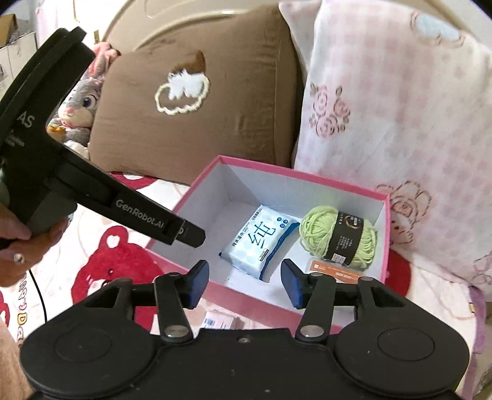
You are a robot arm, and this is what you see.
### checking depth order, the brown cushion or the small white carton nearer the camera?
small white carton

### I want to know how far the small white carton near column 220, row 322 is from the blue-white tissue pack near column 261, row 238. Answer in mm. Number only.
145

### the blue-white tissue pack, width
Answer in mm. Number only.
72

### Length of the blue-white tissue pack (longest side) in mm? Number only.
114

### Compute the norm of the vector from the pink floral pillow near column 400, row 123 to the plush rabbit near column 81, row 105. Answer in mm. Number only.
837

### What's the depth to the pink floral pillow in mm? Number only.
227

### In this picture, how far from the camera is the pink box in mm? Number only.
332

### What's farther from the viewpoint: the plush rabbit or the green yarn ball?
plush rabbit

